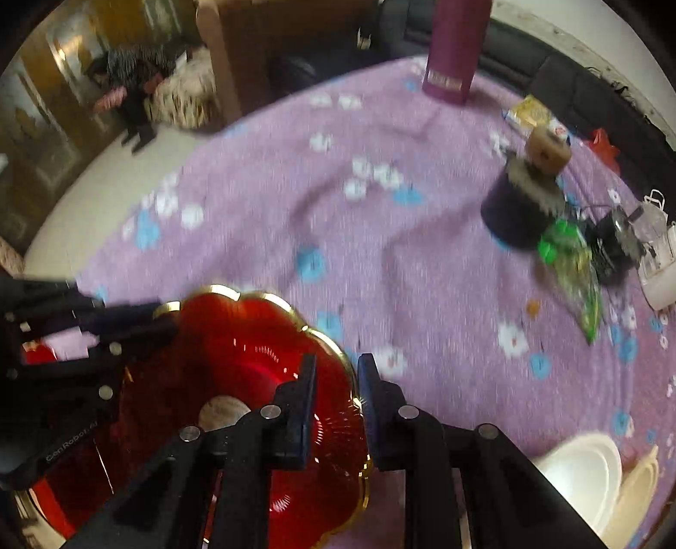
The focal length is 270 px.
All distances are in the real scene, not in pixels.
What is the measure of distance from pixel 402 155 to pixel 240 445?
0.779 feet

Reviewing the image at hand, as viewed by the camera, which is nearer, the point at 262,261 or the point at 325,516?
the point at 325,516

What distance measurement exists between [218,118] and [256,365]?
1.456 meters

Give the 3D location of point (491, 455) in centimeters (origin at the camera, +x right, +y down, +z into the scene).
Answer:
(4.3, 4.9, 5.1)

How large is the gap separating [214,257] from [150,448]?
13.7 cm

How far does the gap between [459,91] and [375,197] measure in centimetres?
22.1

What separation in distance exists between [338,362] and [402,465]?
0.217 feet

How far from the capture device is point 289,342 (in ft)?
0.448

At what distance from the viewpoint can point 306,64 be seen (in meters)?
0.810

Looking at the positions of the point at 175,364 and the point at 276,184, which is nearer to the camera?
the point at 175,364

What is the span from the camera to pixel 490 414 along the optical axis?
13.0 cm

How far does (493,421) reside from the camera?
0.421ft

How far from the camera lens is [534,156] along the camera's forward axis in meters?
0.128

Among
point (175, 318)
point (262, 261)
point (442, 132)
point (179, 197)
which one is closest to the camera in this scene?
point (175, 318)

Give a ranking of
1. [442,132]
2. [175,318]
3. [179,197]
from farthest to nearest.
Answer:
1. [442,132]
2. [179,197]
3. [175,318]

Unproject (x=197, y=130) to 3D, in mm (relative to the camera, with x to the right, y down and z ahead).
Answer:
(-982, -1036, 1490)

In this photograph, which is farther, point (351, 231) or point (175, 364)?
point (351, 231)

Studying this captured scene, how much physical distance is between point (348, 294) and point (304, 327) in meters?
0.044

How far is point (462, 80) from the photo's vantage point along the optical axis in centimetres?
23.7

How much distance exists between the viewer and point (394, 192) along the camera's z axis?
0.651ft

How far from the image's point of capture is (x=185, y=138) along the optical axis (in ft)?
4.828

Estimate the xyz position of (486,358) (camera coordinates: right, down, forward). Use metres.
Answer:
(0.096, 0.052, 0.146)

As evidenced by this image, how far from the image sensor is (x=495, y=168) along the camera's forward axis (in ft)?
0.709
